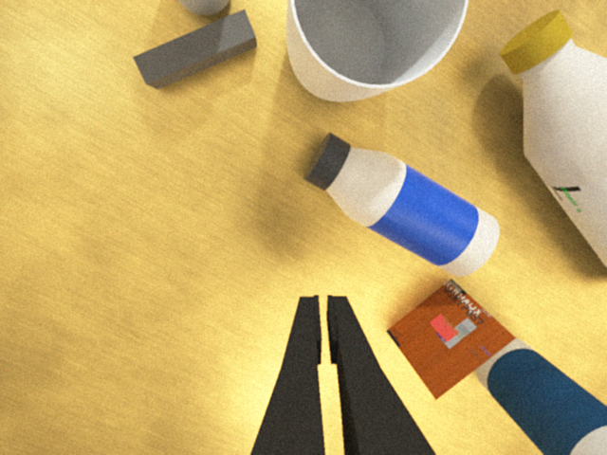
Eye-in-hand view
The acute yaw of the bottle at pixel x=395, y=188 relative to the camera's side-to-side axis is 29 degrees.
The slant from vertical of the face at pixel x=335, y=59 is 90 degrees.
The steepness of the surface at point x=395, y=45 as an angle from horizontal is 84 degrees.
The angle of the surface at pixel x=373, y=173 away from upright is 62 degrees.
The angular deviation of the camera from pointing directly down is 14 degrees.
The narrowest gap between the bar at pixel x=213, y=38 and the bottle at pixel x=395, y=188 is 6.2 centimetres.
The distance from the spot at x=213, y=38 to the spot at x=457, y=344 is 22.3 centimetres.
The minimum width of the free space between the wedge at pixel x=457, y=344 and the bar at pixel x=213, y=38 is 19.4 centimetres.
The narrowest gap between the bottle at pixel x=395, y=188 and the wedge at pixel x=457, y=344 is 2.0 centimetres.
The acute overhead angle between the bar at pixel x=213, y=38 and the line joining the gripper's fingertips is 23 degrees.
